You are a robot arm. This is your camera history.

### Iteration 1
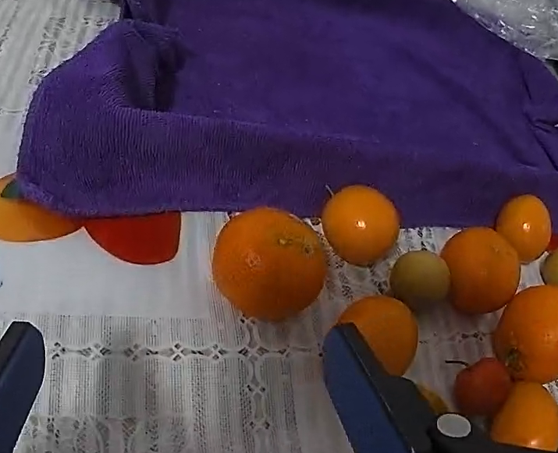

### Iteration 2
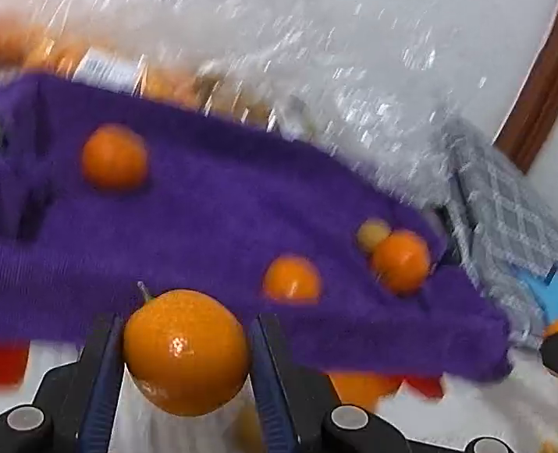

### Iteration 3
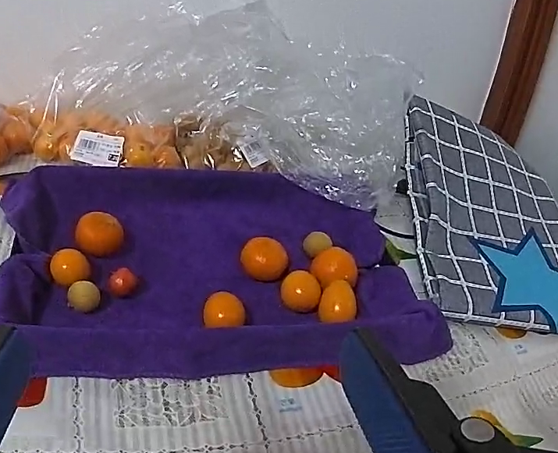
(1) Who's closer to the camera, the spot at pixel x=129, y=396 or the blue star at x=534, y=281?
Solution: The spot at pixel x=129, y=396
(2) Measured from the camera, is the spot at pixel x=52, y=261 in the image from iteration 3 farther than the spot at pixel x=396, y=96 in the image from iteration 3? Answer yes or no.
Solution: No
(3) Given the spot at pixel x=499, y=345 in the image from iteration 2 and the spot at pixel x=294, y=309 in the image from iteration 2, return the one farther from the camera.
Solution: The spot at pixel x=499, y=345 in the image from iteration 2
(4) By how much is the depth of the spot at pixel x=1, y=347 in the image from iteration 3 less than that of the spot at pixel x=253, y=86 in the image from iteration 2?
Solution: 353 mm
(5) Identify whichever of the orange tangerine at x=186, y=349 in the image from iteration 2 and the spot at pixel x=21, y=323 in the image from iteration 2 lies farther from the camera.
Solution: The spot at pixel x=21, y=323 in the image from iteration 2
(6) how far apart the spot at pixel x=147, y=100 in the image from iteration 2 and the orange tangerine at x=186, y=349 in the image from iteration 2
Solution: 279 mm
